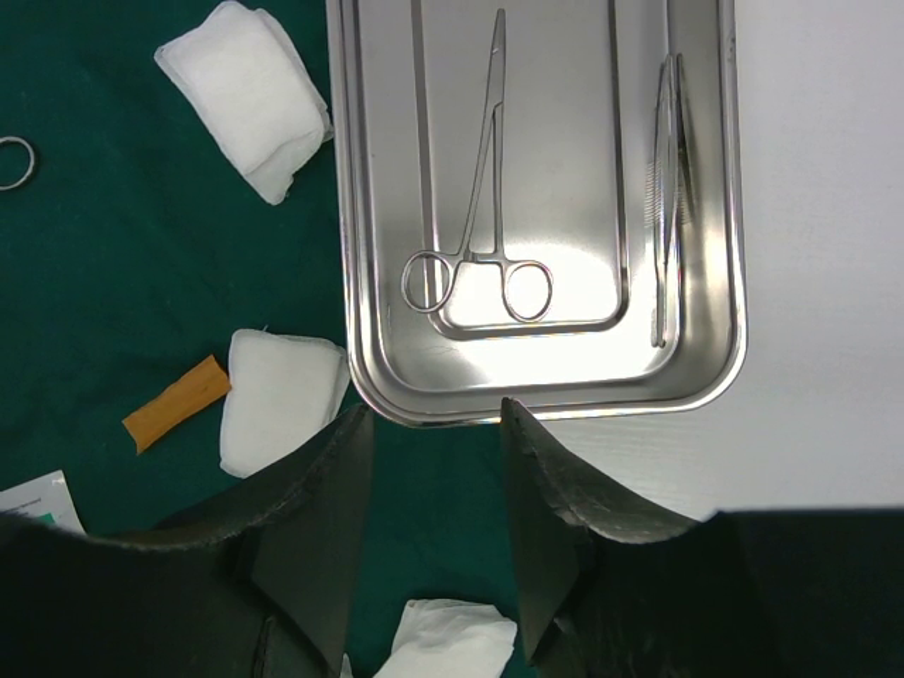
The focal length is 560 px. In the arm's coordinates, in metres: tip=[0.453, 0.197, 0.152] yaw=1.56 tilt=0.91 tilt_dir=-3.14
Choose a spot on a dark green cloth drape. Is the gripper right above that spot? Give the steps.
Dark green cloth drape: at (143, 253)
Going straight down, the gripper lands at: (449, 393)
Offset right in the picture ≈ -0.147 m
Offset up in the picture ≈ 0.067 m
Picture right, in the arm's axes = (cos(yaw), sin(yaw)) = (cos(1.56), sin(1.56)) = (0.011, 1.000)
Picture up, in the arm's axes = (-sin(yaw), cos(yaw)) = (-1.000, 0.011)
Move = offset right × picture right + offset up × picture up = -0.147 × (0.011, 1.000) + 0.067 × (-1.000, 0.011) = (-0.069, -0.146) m
Goal = tip + move = (0.453, 0.197) + (-0.069, -0.146) = (0.384, 0.051) m
Length of the move = √((-0.069)² + (-0.146)²) = 0.161 m
Lined up (within 0.02 m)? 0.161 ≥ 0.02, so no
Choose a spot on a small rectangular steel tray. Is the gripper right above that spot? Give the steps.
Small rectangular steel tray: at (585, 60)
Going straight down, the gripper lands at: (449, 393)
Offset right in the picture ≈ 0.064 m
Offset up in the picture ≈ 0.151 m
Picture right, in the arm's axes = (cos(yaw), sin(yaw)) = (cos(1.56), sin(1.56)) = (0.011, 1.000)
Picture up, in the arm's axes = (-sin(yaw), cos(yaw)) = (-1.000, 0.011)
Move = offset right × picture right + offset up × picture up = 0.064 × (0.011, 1.000) + 0.151 × (-1.000, 0.011) = (-0.150, 0.066) m
Goal = tip + move = (0.453, 0.197) + (-0.150, 0.066) = (0.303, 0.263) m
Length of the move = √((-0.150)² + 0.066²) = 0.164 m
Lined up (within 0.02 m)? 0.164 ≥ 0.02, so no
